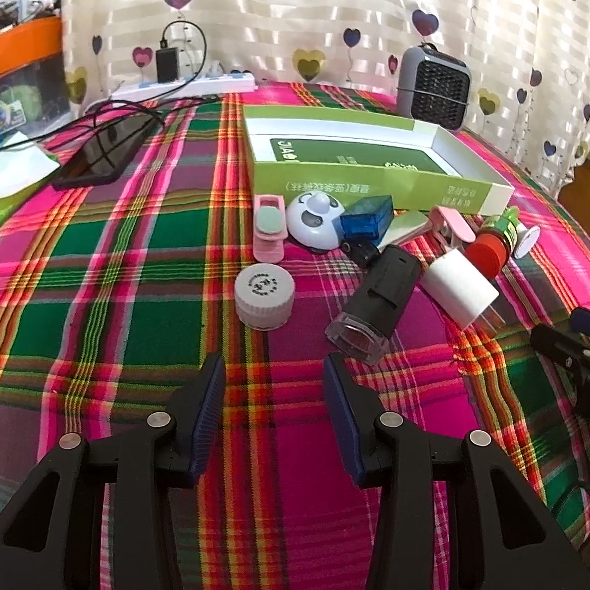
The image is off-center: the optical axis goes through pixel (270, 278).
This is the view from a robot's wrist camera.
**Question:** Using a camera-centered coordinate system with x right, y down, z forward, where is the pink clip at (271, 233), in metres?
**Answer:** (0.000, -0.025, 0.155)

**Question:** Determine the 3D coordinates of the power strip in the camera frame, defined as x right, y down, z forward, and express them in metres.
**Answer:** (-0.071, -0.338, 0.434)

